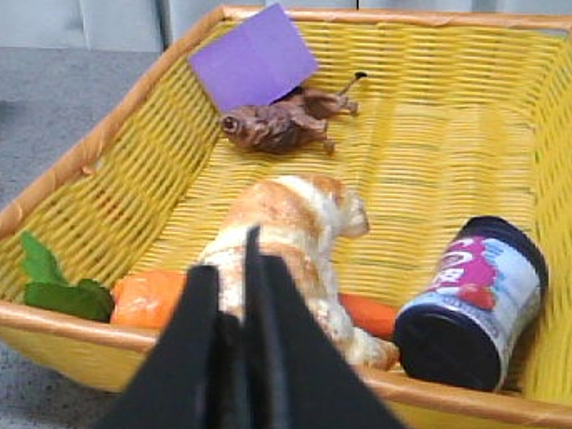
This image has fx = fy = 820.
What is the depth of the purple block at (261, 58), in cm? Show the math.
Physical size ≈ 7.8 cm
Edges: (209, 92), (299, 35)
Apparent size = √((299 − 209)² + (92 − 35)²) = 107 px
Depth = focal length × physical size / apparent size = 820 × 7.8 / 107 = 59.8 cm
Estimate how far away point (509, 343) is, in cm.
34.1
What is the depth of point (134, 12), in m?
0.814
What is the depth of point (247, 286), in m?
0.105
